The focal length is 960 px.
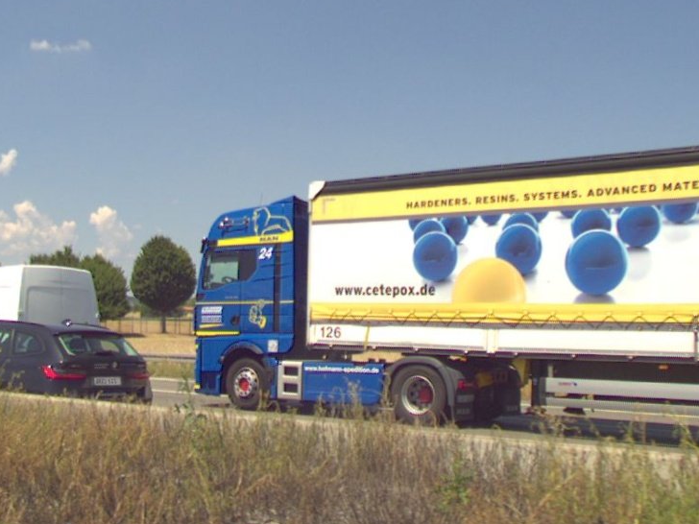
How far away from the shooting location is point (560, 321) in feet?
46.6

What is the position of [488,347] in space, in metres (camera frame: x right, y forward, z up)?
(2.04, 14.73, -1.26)

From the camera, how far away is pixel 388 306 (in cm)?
1575

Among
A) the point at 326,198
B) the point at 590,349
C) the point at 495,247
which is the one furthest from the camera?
the point at 326,198

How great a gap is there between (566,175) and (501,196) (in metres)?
1.03

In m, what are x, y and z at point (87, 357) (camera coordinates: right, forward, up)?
(-2.86, 10.22, -1.02)

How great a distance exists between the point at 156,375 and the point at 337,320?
736 centimetres

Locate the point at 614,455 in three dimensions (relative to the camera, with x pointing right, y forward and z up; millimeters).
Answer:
(3300, 12532, -2377)

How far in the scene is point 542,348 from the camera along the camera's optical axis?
46.9 feet

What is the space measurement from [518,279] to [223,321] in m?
5.76

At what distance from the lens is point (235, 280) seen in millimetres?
17846

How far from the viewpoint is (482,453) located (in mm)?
11661

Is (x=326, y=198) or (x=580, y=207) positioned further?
(x=326, y=198)

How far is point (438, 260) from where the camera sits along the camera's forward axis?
1532cm

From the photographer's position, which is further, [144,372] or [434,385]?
[434,385]

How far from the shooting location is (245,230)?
17726 millimetres

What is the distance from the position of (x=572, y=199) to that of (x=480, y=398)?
3.27 meters

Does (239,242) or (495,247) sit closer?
(495,247)

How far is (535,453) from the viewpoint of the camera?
39.6ft

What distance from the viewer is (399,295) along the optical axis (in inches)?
618

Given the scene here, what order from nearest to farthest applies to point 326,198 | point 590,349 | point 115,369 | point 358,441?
point 115,369 < point 358,441 < point 590,349 < point 326,198

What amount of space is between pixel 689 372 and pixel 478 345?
3008 millimetres

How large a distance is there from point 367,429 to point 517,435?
7.15ft
